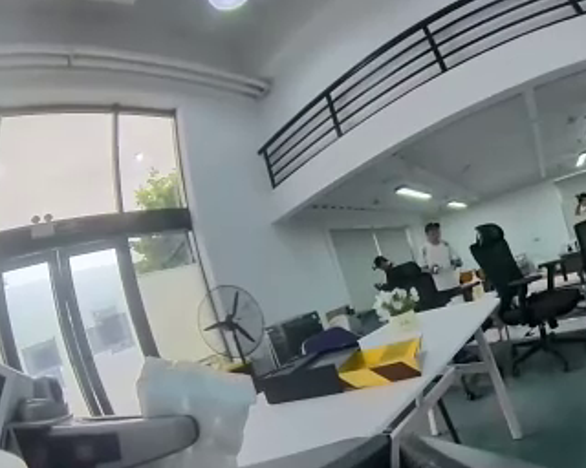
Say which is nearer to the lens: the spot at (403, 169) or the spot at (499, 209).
the spot at (403, 169)
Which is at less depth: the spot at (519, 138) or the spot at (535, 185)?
the spot at (519, 138)
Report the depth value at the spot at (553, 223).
4.09 metres
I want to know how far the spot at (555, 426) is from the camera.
0.69 metres
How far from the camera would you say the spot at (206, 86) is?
4.97 metres
